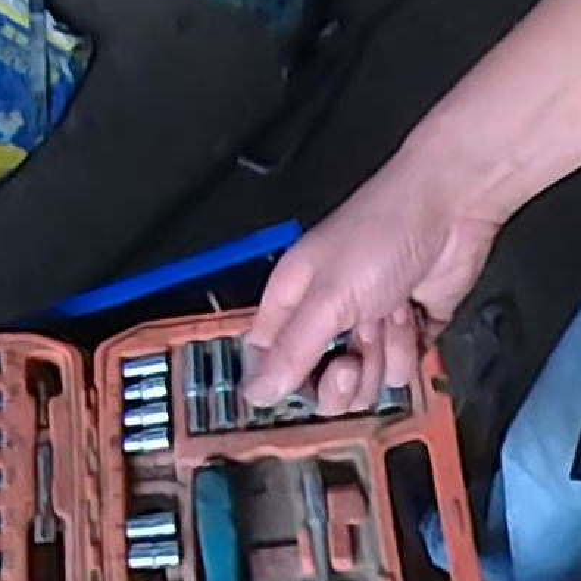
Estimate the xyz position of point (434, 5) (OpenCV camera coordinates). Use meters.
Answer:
(0.198, -0.392, 1.434)

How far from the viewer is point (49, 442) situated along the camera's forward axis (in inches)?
22.42

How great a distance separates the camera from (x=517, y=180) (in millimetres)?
436

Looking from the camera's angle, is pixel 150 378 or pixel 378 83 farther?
pixel 378 83

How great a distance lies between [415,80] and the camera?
55.10 inches

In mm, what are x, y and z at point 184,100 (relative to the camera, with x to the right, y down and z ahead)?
(-138, -247, 1354)

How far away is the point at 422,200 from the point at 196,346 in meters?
0.20

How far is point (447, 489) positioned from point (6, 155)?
0.91 m

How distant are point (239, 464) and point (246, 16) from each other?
3.069 ft

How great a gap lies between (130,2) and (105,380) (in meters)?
0.91

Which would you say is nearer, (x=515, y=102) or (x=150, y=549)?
(x=515, y=102)

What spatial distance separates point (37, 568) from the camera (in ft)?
1.79

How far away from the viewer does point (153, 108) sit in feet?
4.42

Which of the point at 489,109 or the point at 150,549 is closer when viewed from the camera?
the point at 489,109

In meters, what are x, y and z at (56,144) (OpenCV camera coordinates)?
(-0.298, -0.186, 1.324)

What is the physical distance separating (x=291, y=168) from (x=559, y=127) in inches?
36.53

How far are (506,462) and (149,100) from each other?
693mm

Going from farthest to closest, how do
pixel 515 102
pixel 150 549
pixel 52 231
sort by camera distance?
pixel 52 231 → pixel 150 549 → pixel 515 102

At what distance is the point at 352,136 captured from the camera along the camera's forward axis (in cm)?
136.6

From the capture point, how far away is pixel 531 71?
41.4cm

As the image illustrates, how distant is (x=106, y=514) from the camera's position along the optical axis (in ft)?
1.83

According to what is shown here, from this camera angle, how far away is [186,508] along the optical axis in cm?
56.1

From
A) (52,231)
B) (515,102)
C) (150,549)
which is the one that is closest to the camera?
(515,102)
